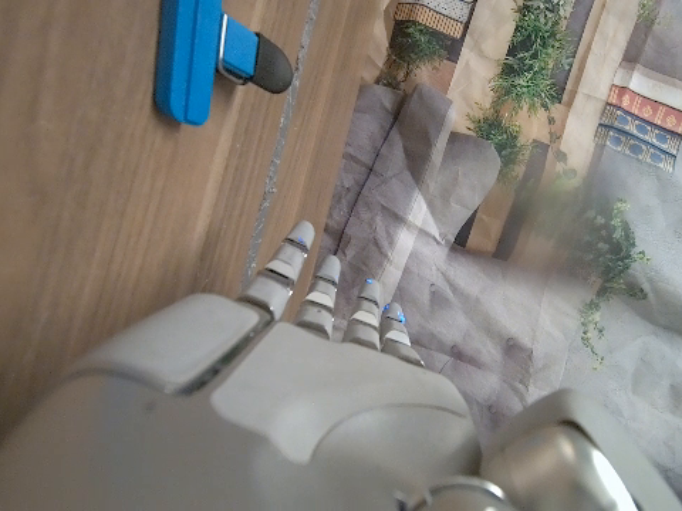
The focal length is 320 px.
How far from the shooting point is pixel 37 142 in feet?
0.37

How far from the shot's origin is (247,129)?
0.23 m

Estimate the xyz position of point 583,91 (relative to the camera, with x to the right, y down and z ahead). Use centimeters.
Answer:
(40.3, -25.3, 48.1)

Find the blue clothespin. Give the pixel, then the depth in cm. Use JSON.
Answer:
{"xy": [196, 58], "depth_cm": 14.7}

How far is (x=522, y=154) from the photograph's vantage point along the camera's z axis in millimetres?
482

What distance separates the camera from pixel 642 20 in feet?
1.53

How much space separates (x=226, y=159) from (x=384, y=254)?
34.3 cm

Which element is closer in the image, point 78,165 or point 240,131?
point 78,165

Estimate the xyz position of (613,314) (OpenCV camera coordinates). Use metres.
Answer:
(0.471, 0.094, 0.483)

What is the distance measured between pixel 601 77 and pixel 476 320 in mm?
427

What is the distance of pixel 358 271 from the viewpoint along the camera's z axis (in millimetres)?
524

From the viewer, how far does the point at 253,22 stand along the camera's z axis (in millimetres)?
205

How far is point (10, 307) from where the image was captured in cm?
11.6

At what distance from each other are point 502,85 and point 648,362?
19.74 inches

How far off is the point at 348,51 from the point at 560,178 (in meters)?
0.37

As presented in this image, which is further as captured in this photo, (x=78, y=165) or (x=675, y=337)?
(x=675, y=337)

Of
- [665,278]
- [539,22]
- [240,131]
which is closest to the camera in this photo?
[240,131]

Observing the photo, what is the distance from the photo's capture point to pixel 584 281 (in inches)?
18.97
